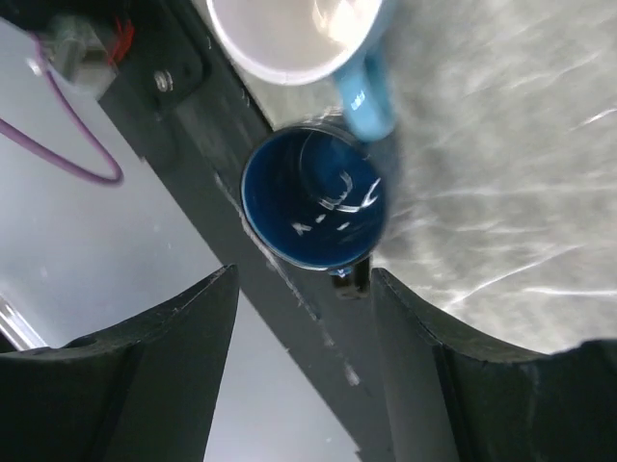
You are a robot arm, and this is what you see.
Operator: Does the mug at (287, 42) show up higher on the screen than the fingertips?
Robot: yes
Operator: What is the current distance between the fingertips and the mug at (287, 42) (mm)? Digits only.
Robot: 121
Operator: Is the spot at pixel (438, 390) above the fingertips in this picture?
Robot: no
